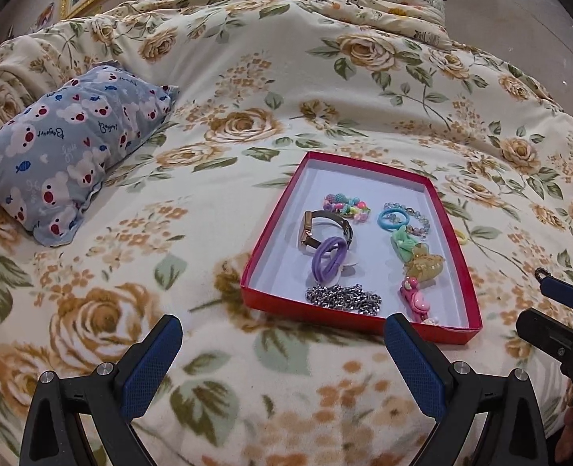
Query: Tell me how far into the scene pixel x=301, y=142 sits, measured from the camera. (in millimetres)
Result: Around 534 mm.
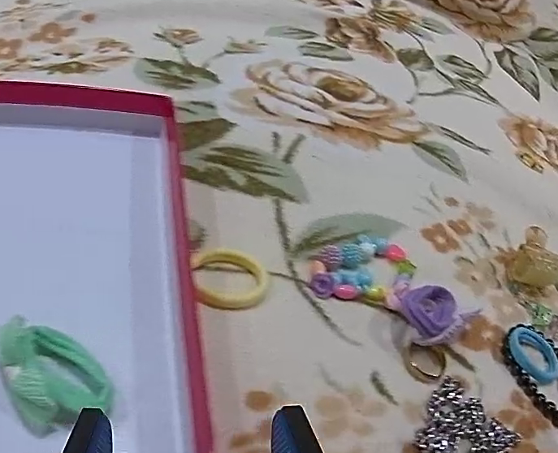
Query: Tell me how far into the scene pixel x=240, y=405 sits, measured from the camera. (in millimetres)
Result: Around 194 mm.
